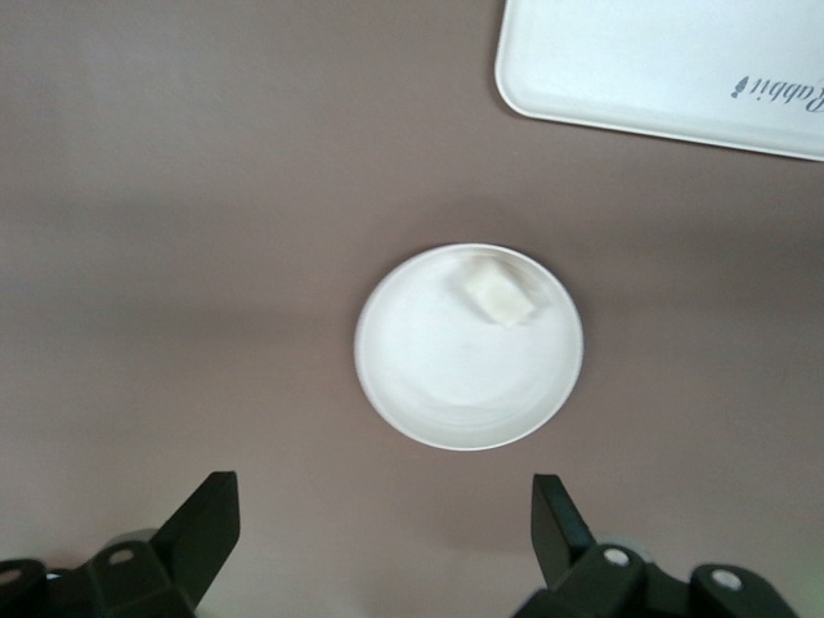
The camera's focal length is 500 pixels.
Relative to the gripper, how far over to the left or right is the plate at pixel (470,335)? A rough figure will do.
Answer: Something like 6 centimetres to the right.
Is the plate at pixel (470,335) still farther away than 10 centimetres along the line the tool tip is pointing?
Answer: yes
